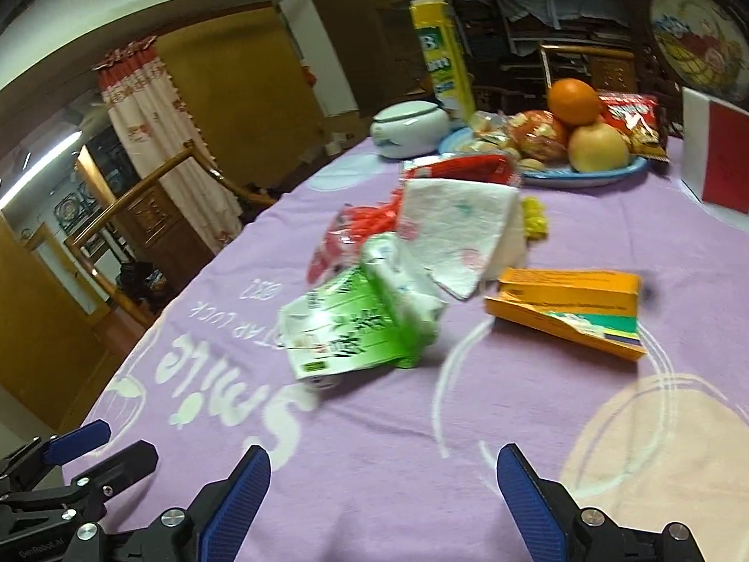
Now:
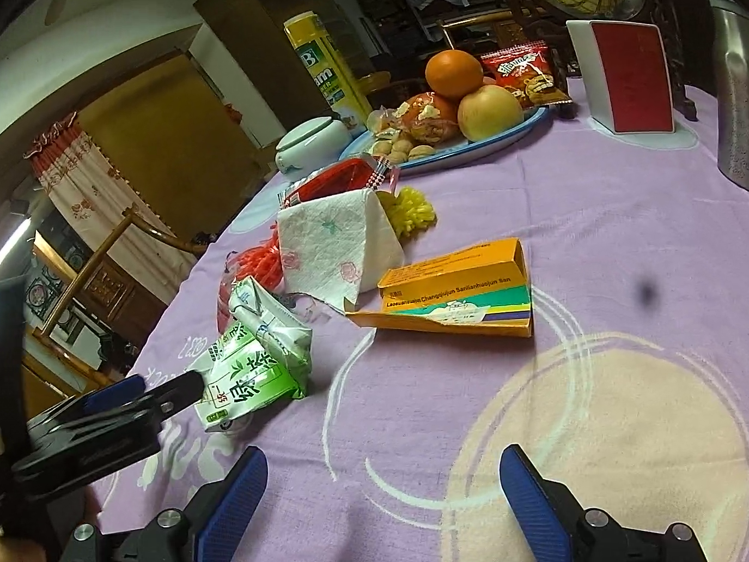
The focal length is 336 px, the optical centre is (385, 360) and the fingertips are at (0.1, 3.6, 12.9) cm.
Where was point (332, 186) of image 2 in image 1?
[468, 173]
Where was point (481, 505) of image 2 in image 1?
[588, 497]
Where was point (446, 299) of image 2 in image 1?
[564, 310]
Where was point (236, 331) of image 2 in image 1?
[340, 284]
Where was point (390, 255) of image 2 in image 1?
[514, 254]
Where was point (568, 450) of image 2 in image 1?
[658, 462]
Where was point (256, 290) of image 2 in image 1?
[399, 248]
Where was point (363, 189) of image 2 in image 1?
[506, 186]
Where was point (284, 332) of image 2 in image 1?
[422, 298]
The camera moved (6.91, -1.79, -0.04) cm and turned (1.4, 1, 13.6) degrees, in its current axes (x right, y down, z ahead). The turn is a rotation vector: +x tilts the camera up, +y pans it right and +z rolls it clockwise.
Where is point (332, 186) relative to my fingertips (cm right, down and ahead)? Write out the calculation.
Same point in image 1: (468, 173)
Lens distortion: too large to triangulate
Depth by eye ≈ 23.1 cm
Right of the camera ≈ -4.1 cm
Down from the camera ≈ -13.3 cm
From the fingertips = (right, down, depth) - fingertips = (-4.1, -13.3, 23.1) - (0.1, 3.6, 12.9) = (-4.2, -16.9, 10.2) cm
Between the fingers? no
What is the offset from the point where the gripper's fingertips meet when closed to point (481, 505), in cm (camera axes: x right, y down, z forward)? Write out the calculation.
Same point in image 1: (588, 497)
Lens distortion: too large to triangulate
Depth by eye ≈ 13.4 cm
Right of the camera ≈ 4.2 cm
Down from the camera ≈ 6.4 cm
From the fingertips = (right, down, depth) - fingertips = (4.2, 6.4, 13.4) - (0.1, 3.6, 12.9) = (4.1, 2.8, 0.5) cm
Between the fingers? no
